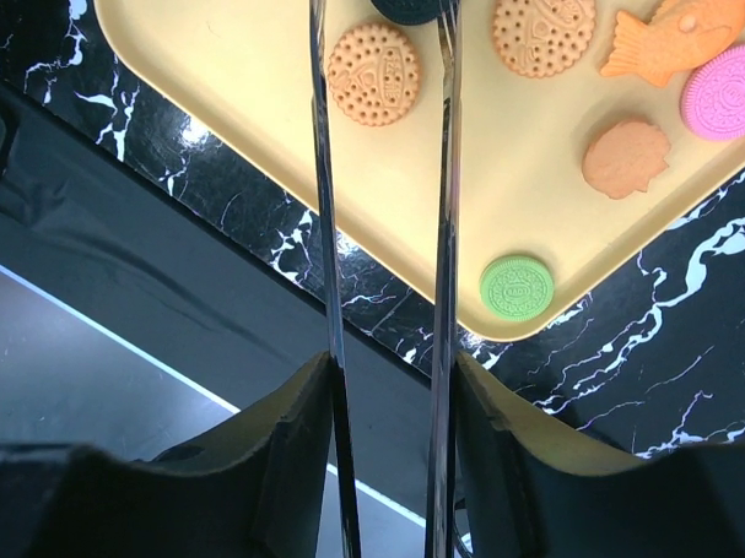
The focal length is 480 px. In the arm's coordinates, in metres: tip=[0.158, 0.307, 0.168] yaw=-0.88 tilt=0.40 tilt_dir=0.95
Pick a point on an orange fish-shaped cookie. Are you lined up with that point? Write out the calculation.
Orange fish-shaped cookie: at (689, 31)
Where the gripper would land: (422, 209)
Error right in the picture ≈ 0.121 m
Error up in the picture ≈ 0.092 m
Picture right, in the arm's axes = (cos(yaw), sin(yaw)) = (cos(-0.88), sin(-0.88)) = (0.637, -0.771)
Picture up, in the arm's axes = (-sin(yaw), cos(yaw)) = (0.771, 0.637)
Move = error right × picture right + error up × picture up = 0.121 × (0.637, -0.771) + 0.092 × (0.771, 0.637) = (0.148, -0.035) m
Goal = tip + move = (0.158, 0.307) + (0.148, -0.035) = (0.306, 0.272) m
Distance to move = √(0.148² + (-0.035)²) = 0.152 m
Lined up (within 0.02 m)? 0.152 ≥ 0.02, so no
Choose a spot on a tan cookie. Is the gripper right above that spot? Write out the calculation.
Tan cookie: at (374, 64)
Where the gripper would land: (422, 209)
Error right in the picture ≈ -0.024 m
Error up in the picture ≈ 0.079 m
Picture right, in the arm's axes = (cos(yaw), sin(yaw)) = (cos(-0.88), sin(-0.88)) = (0.637, -0.771)
Picture up, in the arm's axes = (-sin(yaw), cos(yaw)) = (0.771, 0.637)
Move = error right × picture right + error up × picture up = -0.024 × (0.637, -0.771) + 0.079 × (0.771, 0.637) = (0.046, 0.069) m
Goal = tip + move = (0.158, 0.307) + (0.046, 0.069) = (0.204, 0.376) m
Distance to move = √(0.046² + 0.069²) = 0.083 m
Lined up (within 0.02 m)? 0.083 ≥ 0.02, so no
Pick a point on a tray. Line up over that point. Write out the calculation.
Tray: at (227, 60)
Where the gripper would land: (422, 209)
Error right in the picture ≈ -0.104 m
Error up in the picture ≈ 0.081 m
Picture right, in the arm's axes = (cos(yaw), sin(yaw)) = (cos(-0.88), sin(-0.88)) = (0.637, -0.771)
Picture up, in the arm's axes = (-sin(yaw), cos(yaw)) = (0.771, 0.637)
Move = error right × picture right + error up × picture up = -0.104 × (0.637, -0.771) + 0.081 × (0.771, 0.637) = (-0.004, 0.132) m
Goal = tip + move = (0.158, 0.307) + (-0.004, 0.132) = (0.154, 0.439) m
Distance to move = √((-0.004)² + 0.132²) = 0.132 m
Already lined up (within 0.02 m)? 0.132 ≥ 0.02, so no
